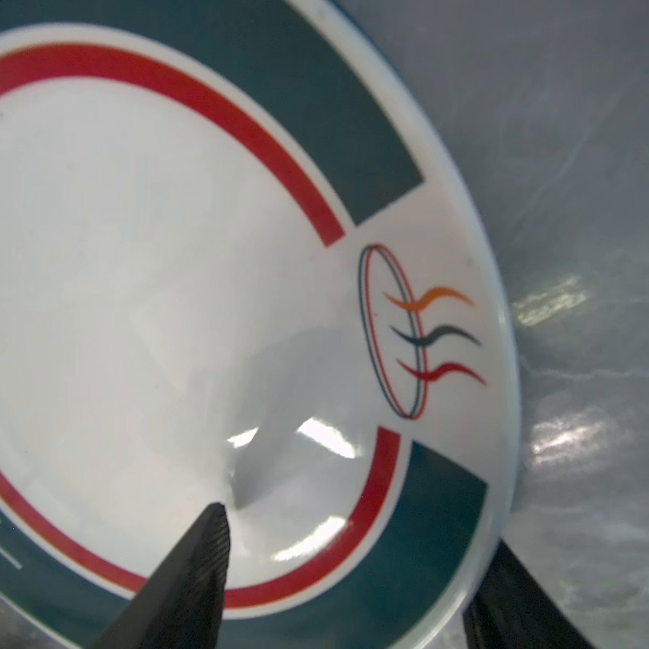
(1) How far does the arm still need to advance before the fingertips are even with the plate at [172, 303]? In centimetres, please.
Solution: About 2.0 centimetres
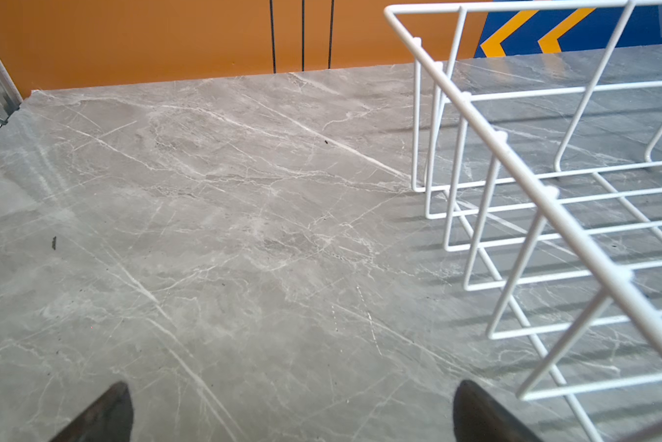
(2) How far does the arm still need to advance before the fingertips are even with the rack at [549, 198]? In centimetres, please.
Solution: About 1.9 centimetres
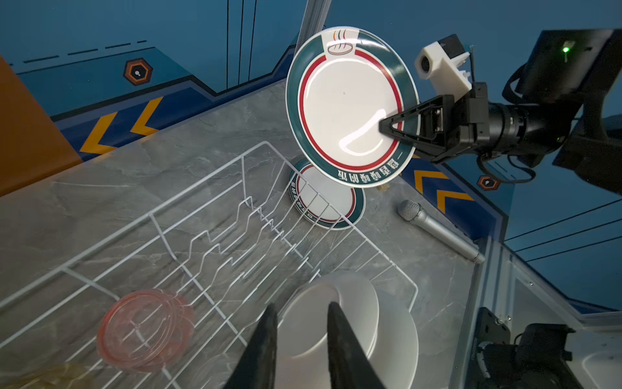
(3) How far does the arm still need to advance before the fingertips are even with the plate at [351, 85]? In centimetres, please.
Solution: About 23.7 centimetres
